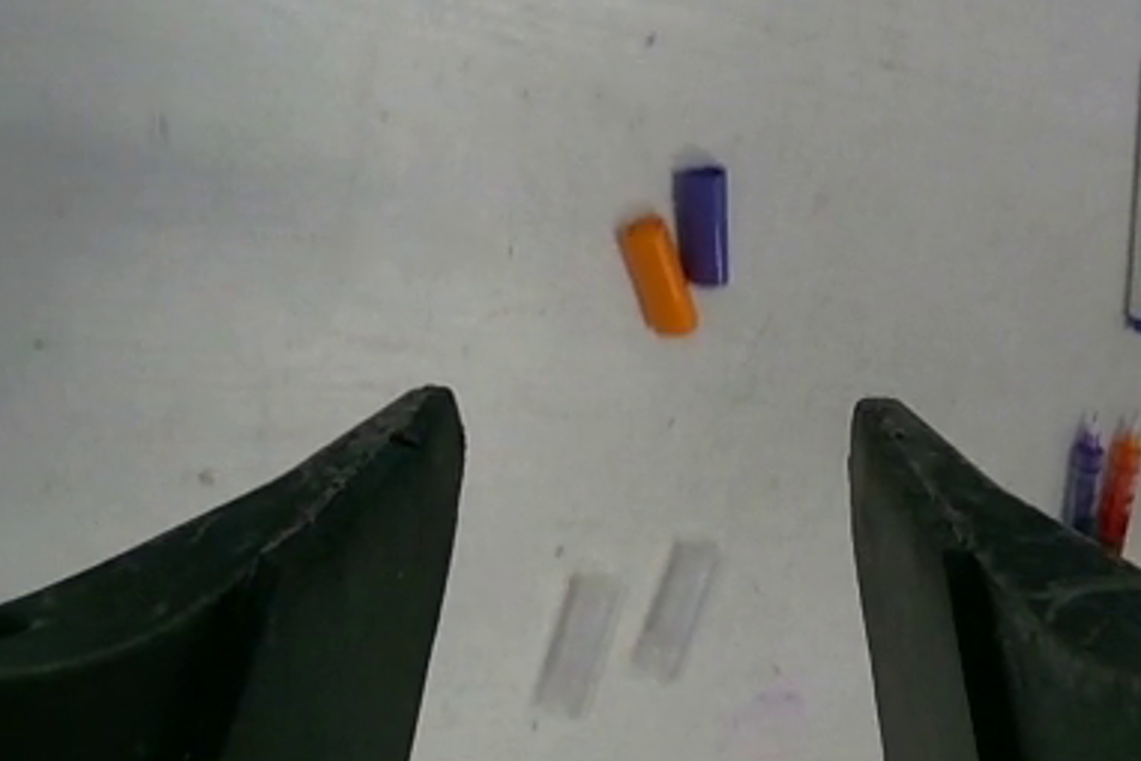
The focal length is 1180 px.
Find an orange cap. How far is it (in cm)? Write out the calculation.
Position in the image: (657, 277)
Endpoints: (638, 217), (677, 337)
Size in the image = √((677 − 638)² + (337 − 217)²) = 126 px
True size ≈ 3.3 cm
Depth = focal length × true size ÷ size in the image = 1180 × 3.3 ÷ 126 = 30.9 cm
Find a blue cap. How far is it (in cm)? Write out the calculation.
Position in the image: (705, 223)
Endpoints: (700, 163), (700, 289)
Size in the image = 289 − 163 = 126 px
True size ≈ 3.3 cm
Depth = focal length × true size ÷ size in the image = 1180 × 3.3 ÷ 126 = 30.9 cm
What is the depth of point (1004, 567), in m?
0.090
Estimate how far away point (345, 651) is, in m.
0.106
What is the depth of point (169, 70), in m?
0.241
